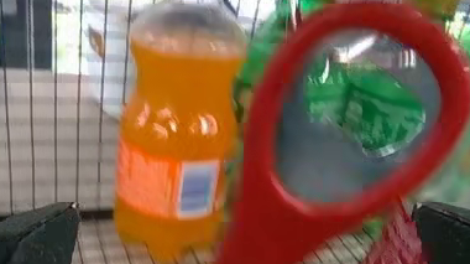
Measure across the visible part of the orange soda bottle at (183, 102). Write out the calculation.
Real size ≈ 5.4 cm
Edge pixels: (132, 97), (231, 108)
Apparent size = √((231 - 132)² + (108 - 97)²) = 100 px
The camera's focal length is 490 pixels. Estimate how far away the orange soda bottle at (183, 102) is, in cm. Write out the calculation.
Distance = focal length · real size / apparent size = 490 · 5.4 / 100 = 26.5 cm
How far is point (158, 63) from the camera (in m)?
0.240
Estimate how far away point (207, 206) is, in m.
0.271
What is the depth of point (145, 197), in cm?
26.8
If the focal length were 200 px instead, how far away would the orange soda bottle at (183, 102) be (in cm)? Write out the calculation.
Distance = focal length · real size / apparent size = 200 · 5.4 / 100 = 10.8 cm
